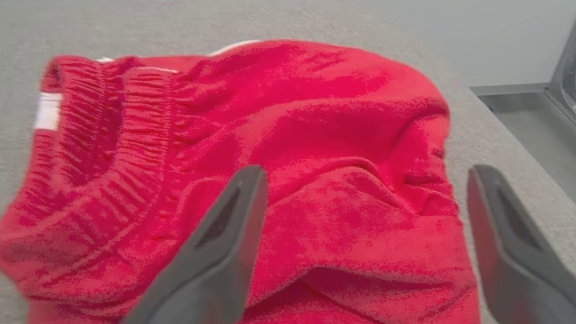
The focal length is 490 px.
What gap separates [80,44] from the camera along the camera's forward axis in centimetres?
32.7

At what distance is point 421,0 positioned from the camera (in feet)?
2.284

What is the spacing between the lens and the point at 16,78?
290 millimetres

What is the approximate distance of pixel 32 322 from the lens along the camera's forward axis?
0.166m

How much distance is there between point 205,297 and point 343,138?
11.0 cm

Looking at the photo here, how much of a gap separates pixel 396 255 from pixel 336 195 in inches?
1.04

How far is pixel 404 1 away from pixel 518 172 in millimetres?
505

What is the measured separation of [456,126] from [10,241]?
0.220 meters

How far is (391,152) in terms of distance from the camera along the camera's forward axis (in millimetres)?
186

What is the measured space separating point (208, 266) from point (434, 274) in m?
0.093

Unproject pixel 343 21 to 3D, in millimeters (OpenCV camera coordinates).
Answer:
(43, -112, 384)

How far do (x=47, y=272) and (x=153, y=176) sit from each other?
0.136ft

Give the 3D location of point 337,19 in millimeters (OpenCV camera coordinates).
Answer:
(39, -114, 387)

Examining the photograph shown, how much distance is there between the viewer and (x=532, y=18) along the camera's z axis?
737 mm

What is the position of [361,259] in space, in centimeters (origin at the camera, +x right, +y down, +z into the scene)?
(2.2, 2.9, 14.8)

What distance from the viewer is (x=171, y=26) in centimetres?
35.6

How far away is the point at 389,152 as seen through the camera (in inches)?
7.30

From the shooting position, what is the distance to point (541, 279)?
0.239ft
